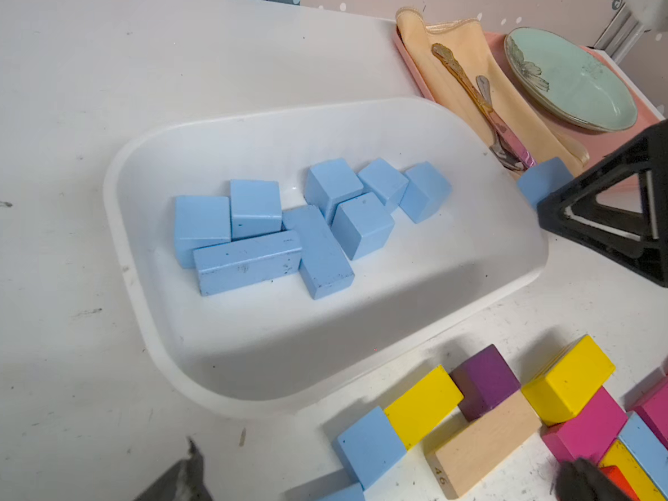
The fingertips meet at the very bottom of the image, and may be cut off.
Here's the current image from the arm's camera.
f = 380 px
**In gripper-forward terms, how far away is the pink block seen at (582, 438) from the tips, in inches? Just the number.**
4.2

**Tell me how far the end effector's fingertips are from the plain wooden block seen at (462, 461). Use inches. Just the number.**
5.5

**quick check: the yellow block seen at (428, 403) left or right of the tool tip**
right

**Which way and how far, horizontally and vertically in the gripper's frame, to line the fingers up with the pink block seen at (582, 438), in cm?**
right 13.0 / down 11.7

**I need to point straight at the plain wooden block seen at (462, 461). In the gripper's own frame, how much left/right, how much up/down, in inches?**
right 1.8 / down 4.0

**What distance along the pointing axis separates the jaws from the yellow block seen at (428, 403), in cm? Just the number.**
10.4

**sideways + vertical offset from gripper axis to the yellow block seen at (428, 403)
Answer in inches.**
right 1.2 / down 3.4

